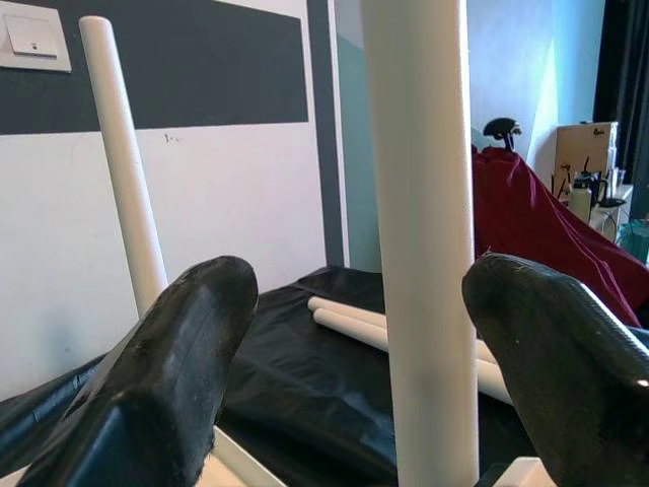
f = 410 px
1. distance from pixel 210,118 to pixel 330,303? [inches] Number only.
16.9
2. Give me the range from the camera to pixel 210,118. [inches] Number only.
31.6
3. In three-dimensional space, how far apart are pixel 297,57 and pixel 211,302? [inches] Number only.
38.1
4. Tell me the distance from the viewpoint to pixel 330,303. [inches] Number only.
30.5
5. How far is pixel 577,337 from where the picture was taken? [inches] Number only.
2.6
6. Tell me: pixel 406,465 or pixel 315,175, which is nearer the camera?
pixel 406,465
7. Pixel 297,57 and pixel 211,302: which one is nearer to the camera?
pixel 211,302
8. Checking: how far is pixel 577,337 from pixel 406,465? [inches] Number only.
3.0
